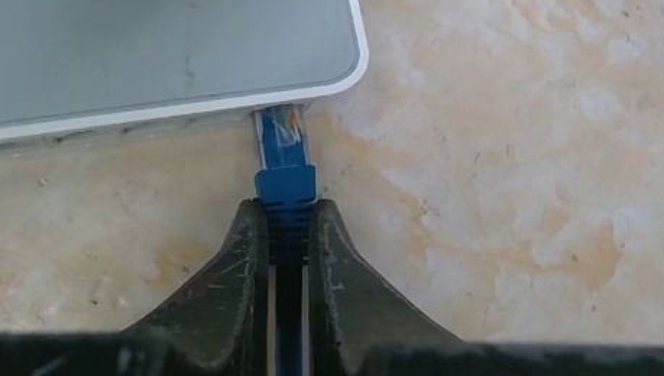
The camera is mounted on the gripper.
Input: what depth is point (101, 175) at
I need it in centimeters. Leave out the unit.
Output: 14.6
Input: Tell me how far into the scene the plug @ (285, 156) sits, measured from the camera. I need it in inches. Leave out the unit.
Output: 5.6
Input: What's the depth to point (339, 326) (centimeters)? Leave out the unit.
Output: 8.0
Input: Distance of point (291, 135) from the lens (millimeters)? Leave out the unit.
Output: 143
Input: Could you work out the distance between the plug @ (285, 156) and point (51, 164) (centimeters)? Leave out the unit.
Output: 5.5
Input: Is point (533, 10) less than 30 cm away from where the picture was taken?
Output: Yes
